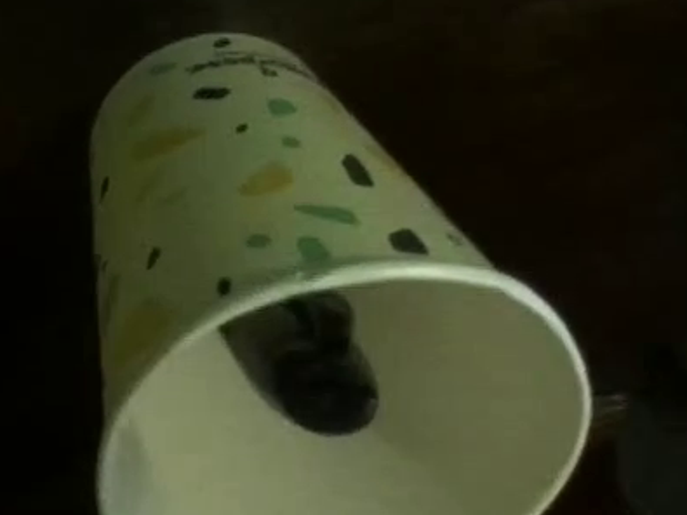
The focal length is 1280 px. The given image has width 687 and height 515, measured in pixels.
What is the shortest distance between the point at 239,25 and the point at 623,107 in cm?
10.4

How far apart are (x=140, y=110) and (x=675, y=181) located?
0.508ft

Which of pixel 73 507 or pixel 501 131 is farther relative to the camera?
pixel 73 507

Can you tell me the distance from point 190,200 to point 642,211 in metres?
0.166

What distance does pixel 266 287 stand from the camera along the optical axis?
8.01 inches

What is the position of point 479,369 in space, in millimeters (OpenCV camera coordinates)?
(24, 21, 248)

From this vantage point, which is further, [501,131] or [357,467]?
[501,131]

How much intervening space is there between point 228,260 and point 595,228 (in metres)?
0.170

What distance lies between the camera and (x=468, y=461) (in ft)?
0.864

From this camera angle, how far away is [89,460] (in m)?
0.362

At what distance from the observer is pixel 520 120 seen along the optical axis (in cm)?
33.5

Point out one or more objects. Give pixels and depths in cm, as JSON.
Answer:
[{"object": "marker", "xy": [306, 369], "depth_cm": 19.7}]

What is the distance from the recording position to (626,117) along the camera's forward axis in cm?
34.4

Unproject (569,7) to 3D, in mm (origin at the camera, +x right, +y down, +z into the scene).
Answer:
(52, -59, 320)

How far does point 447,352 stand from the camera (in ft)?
0.828

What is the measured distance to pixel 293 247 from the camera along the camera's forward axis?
214mm

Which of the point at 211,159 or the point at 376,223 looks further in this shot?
the point at 211,159

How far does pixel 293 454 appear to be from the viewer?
28.3 centimetres
